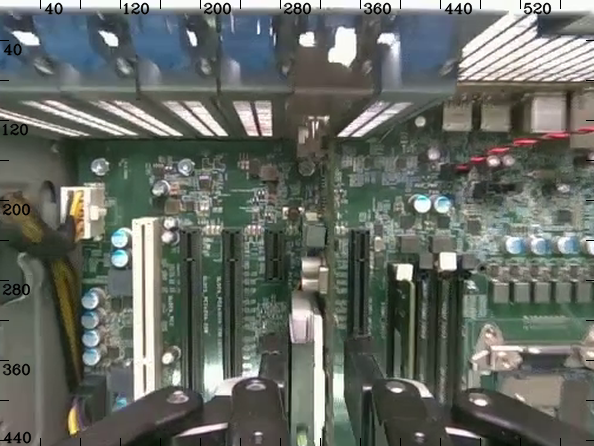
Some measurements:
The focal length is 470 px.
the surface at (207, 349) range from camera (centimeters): 23
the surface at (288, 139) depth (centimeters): 22
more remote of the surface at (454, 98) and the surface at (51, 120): surface at (454, 98)
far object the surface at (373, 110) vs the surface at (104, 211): surface at (104, 211)
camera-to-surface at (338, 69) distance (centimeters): 12
